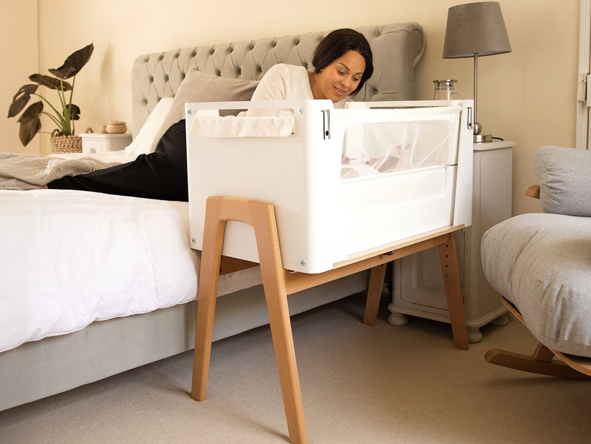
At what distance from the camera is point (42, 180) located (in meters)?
1.66

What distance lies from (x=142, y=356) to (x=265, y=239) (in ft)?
1.58

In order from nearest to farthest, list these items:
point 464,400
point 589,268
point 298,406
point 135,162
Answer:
point 589,268 → point 298,406 → point 464,400 → point 135,162

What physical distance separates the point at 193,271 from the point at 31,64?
11.4 feet

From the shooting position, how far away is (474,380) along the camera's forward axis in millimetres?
1527

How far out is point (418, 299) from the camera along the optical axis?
192 cm

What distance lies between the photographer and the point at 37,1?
4203 millimetres

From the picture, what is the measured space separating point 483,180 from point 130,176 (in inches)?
42.2

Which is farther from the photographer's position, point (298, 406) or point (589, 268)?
point (298, 406)

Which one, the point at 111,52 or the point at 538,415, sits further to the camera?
the point at 111,52

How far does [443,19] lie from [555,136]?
594 millimetres

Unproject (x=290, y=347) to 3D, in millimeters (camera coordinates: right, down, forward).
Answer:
(-11, 258, 1185)

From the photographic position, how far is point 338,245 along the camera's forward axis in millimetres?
1208

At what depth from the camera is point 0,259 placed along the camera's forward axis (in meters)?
1.16

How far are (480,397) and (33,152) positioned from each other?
3892mm

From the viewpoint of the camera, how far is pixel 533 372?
1489 millimetres

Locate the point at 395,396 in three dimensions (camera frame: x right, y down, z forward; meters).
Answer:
(0.25, 0.44, 1.45)

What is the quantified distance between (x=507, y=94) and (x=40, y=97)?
119 inches

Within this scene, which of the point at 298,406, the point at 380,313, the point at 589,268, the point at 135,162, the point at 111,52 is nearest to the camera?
the point at 589,268

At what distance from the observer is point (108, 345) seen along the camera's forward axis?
135 cm

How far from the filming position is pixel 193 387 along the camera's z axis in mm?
1449

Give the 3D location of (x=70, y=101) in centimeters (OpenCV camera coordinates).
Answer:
(-142, -76, 364)

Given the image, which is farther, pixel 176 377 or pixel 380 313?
pixel 380 313
